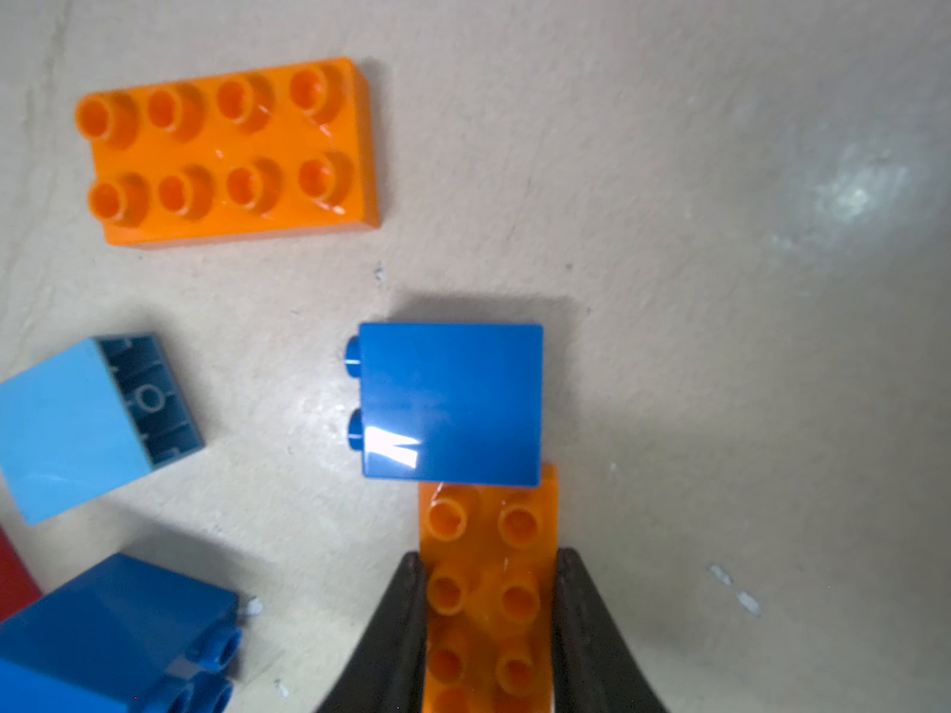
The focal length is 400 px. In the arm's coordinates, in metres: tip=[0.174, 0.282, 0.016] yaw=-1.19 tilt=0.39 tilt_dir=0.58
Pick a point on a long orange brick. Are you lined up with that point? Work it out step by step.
Long orange brick: pixel (487, 593)
Going straight down, the gripper lands at: (491, 582)
Error right in the picture ≈ 0.000 m
Error up in the picture ≈ 0.002 m
Picture right, in the arm's axes = (cos(yaw), sin(yaw)) = (cos(-1.19), sin(-1.19)) = (0.372, -0.928)
Picture up, in the arm's axes = (-sin(yaw), cos(yaw)) = (0.928, 0.372)
Move = error right * picture right + error up * picture up = 0.000 * (0.372, -0.928) + 0.002 * (0.928, 0.372) = (0.002, 0.001) m
New position = tip + move = (0.174, 0.282) + (0.002, 0.001) = (0.176, 0.283) m
Length of the move = sqrt(0.002^2 + 0.001^2) = 0.002 m
Lined up (within 0.02 m)? 0.002 < 0.02, so yes
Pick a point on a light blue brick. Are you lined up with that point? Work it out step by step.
Light blue brick: pixel (66, 425)
Going straight down, the gripper lands at: (491, 582)
Error right in the picture ≈ -0.101 m
Error up in the picture ≈ 0.034 m
Picture right, in the arm's axes = (cos(yaw), sin(yaw)) = (cos(-1.19), sin(-1.19)) = (0.372, -0.928)
Picture up, in the arm's axes = (-sin(yaw), cos(yaw)) = (0.928, 0.372)
Move = error right * picture right + error up * picture up = -0.101 * (0.372, -0.928) + 0.034 * (0.928, 0.372) = (-0.006, 0.106) m
New position = tip + move = (0.174, 0.282) + (-0.006, 0.106) = (0.168, 0.388) m
Length of the move = sqrt((-0.006)^2 + 0.106^2) = 0.106 m
Lined up (within 0.02 m)? 0.106 >= 0.02, so no
